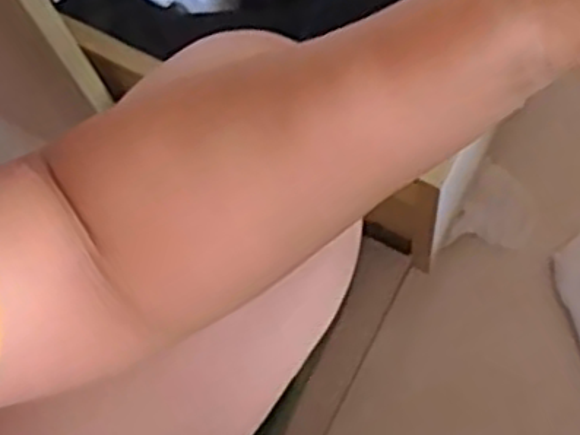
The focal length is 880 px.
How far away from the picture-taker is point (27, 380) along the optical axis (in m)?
0.333

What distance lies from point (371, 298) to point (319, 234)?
0.461 metres

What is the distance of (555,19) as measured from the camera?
0.262m

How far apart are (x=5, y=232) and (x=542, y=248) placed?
22.98 inches

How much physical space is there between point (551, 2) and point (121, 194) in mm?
157

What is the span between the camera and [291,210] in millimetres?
320

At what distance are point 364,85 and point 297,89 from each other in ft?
0.075

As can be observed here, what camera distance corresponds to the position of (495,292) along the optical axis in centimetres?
81.5

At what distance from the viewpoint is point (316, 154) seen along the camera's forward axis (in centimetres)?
30.7

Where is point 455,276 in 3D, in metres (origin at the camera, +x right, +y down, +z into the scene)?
(0.156, 0.056, 0.821)

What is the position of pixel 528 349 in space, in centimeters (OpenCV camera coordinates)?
(22.6, 12.6, 81.6)

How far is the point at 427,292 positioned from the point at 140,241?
1.795 ft

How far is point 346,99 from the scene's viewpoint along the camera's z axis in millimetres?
295

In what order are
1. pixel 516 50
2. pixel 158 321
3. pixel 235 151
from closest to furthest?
1. pixel 516 50
2. pixel 235 151
3. pixel 158 321

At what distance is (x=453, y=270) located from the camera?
0.821 meters

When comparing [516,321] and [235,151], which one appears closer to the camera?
[235,151]

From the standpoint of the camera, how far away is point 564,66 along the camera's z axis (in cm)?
28.1

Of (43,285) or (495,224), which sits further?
(495,224)

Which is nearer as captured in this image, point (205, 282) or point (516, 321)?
point (205, 282)

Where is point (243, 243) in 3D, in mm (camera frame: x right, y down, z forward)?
(-16, 9, 324)

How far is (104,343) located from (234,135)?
0.312ft

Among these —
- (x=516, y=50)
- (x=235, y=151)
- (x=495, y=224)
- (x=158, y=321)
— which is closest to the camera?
(x=516, y=50)

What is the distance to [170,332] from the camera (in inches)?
13.70
